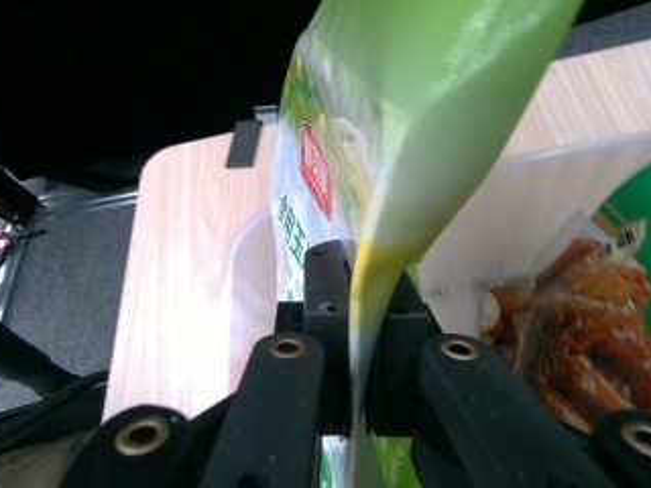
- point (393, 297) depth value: 82 mm
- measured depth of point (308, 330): 78 mm
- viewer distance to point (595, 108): 293 mm
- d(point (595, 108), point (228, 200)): 249 mm
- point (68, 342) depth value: 969 mm
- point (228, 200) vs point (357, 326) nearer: point (357, 326)
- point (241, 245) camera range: 179 mm
